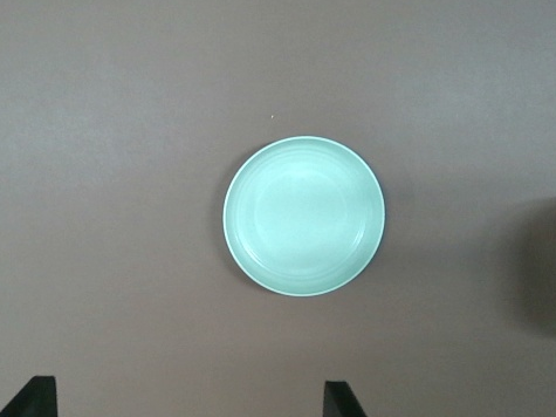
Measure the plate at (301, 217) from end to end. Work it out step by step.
Actual span ≈ 18.5 cm
Edges: (246, 273), (360, 159)
Span in pixels = √((360 − 246)² + (273 − 159)²) = 161 px
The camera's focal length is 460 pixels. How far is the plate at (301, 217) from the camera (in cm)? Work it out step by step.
Depth = focal length × actual span / span in pixels = 460 × 18.5 / 161 = 52.9 cm
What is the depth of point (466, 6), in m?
0.50
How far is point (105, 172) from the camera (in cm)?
54.2
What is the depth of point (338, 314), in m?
0.55
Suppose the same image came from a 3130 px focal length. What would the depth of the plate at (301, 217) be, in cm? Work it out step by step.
Depth = focal length × actual span / span in pixels = 3130 × 18.5 / 161 = 359.7 cm
